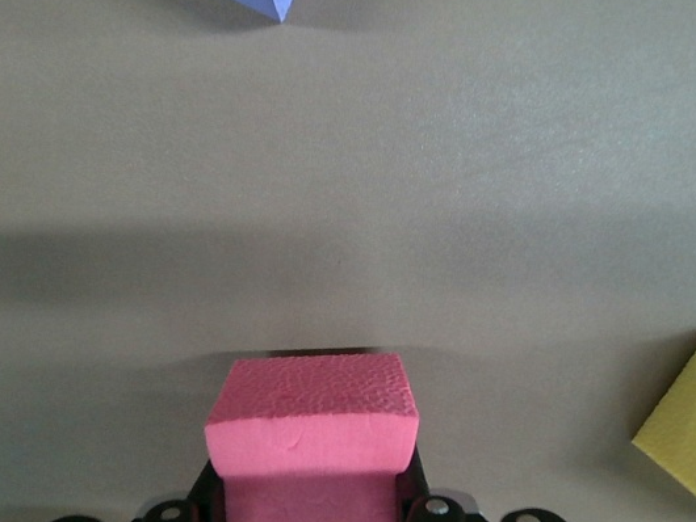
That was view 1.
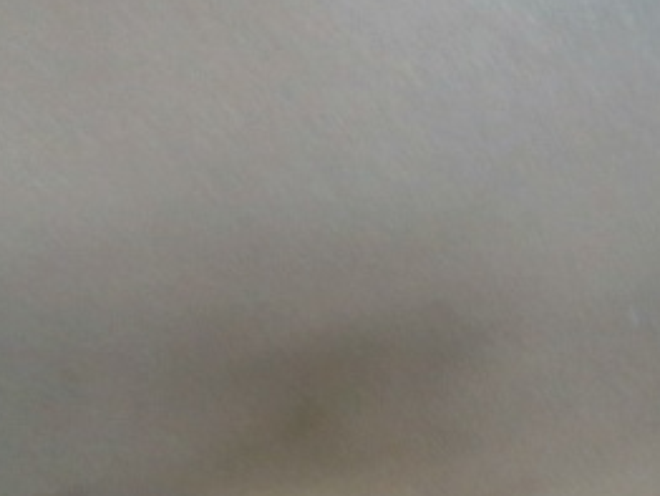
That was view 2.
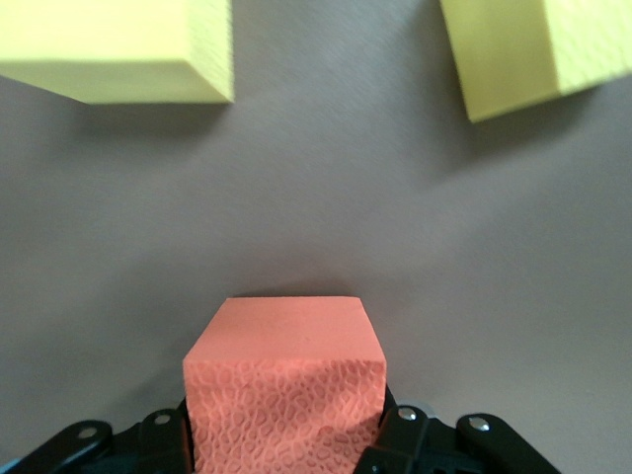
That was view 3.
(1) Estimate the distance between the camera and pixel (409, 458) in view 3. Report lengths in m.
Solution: Measured from the camera, pixel (409, 458) in view 3 is 0.087 m away.
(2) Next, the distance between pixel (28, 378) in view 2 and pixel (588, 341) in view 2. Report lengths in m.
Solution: From pixel (28, 378) in view 2 to pixel (588, 341) in view 2 it is 0.115 m.
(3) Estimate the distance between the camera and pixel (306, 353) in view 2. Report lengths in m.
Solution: The camera depth at pixel (306, 353) in view 2 is 0.203 m.
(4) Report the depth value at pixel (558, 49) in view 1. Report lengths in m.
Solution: Looking through the camera, pixel (558, 49) in view 1 is about 0.191 m away.
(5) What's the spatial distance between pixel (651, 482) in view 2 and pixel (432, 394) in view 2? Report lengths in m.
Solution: The distance of pixel (651, 482) in view 2 from pixel (432, 394) in view 2 is about 0.051 m.
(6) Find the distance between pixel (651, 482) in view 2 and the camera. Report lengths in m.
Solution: The z-distance from the camera to pixel (651, 482) in view 2 is 0.204 m.
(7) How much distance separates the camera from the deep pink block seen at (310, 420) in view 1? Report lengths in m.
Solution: By my estimate, the deep pink block seen at (310, 420) in view 1 is 0.125 m from the camera.
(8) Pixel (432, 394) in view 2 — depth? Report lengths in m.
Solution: Pixel (432, 394) in view 2 lies at roughly 0.203 m from the camera.
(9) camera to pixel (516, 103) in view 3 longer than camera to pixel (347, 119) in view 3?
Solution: Nope
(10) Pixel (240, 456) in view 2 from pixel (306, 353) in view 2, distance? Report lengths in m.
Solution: The Euclidean distance from pixel (240, 456) in view 2 to pixel (306, 353) in view 2 measures 0.026 m.
